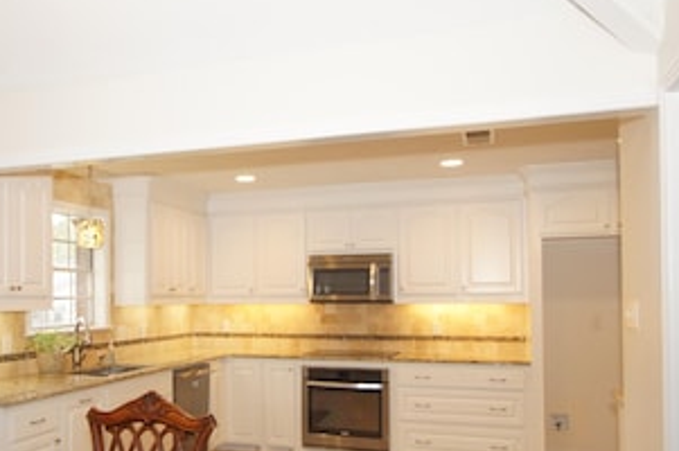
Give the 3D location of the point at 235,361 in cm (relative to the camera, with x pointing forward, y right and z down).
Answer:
(529, -99, 129)

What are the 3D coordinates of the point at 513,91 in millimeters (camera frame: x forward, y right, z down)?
(2336, 602, -465)

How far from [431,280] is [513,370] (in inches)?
39.5

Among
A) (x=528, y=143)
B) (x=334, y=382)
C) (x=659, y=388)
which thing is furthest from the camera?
(x=334, y=382)

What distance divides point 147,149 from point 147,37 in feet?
1.54

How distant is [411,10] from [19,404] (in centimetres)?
270

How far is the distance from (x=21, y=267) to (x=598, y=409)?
15.5ft

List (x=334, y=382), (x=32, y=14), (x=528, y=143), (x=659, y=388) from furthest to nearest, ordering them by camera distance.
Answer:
(x=334, y=382), (x=528, y=143), (x=32, y=14), (x=659, y=388)

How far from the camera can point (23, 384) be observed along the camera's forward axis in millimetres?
3334

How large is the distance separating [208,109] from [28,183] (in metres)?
1.67

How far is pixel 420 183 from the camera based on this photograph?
5.37 metres

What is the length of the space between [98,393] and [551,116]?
298 centimetres

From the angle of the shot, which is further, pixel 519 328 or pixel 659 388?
pixel 519 328

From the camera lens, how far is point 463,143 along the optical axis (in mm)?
3988

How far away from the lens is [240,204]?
574 cm

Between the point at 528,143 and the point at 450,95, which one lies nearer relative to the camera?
the point at 450,95

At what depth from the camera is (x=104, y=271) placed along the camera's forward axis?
15.4 feet

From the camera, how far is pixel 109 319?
4.67 metres

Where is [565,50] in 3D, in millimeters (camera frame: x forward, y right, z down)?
(2322, 767, -593)

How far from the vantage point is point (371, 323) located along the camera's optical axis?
574 cm

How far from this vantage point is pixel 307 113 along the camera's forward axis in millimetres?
2472

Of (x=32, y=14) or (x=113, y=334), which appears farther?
(x=113, y=334)

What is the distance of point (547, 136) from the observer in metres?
4.04
